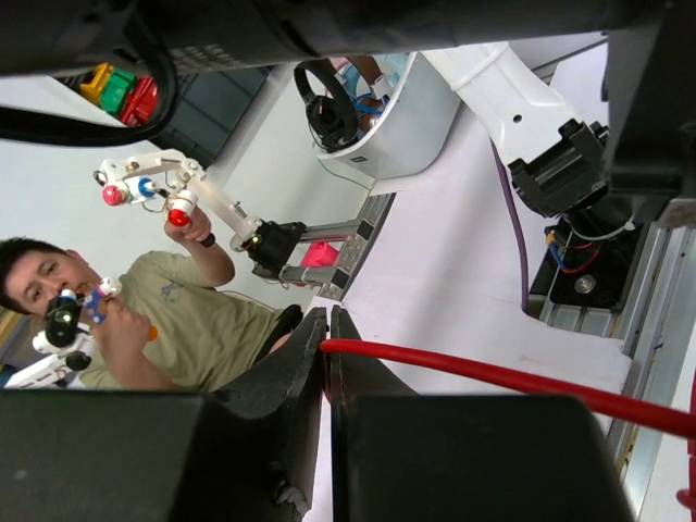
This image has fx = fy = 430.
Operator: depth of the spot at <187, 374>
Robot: 46.9 in.
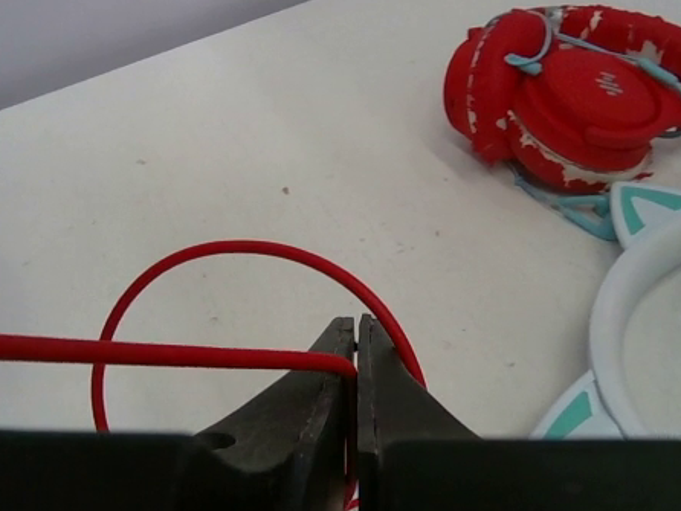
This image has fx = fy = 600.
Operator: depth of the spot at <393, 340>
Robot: 4.9 in.
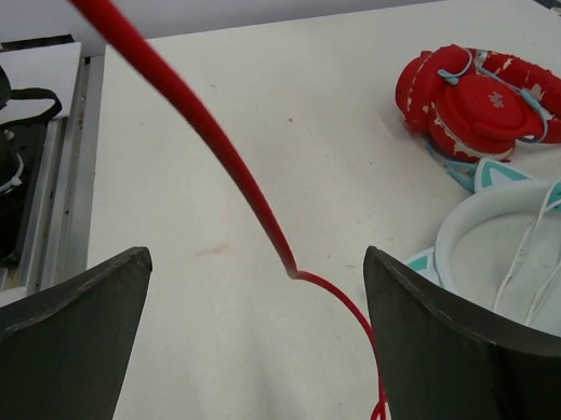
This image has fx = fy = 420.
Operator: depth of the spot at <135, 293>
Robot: 5.3 in.
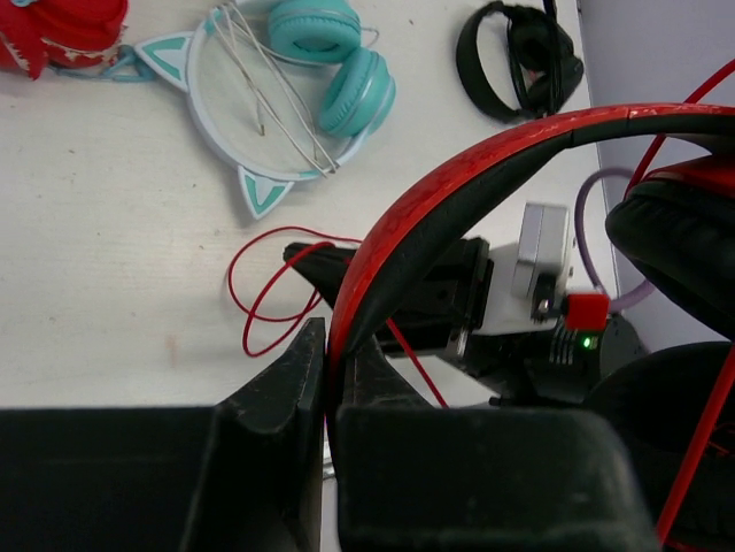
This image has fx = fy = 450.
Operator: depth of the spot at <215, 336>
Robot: 15.6 in.
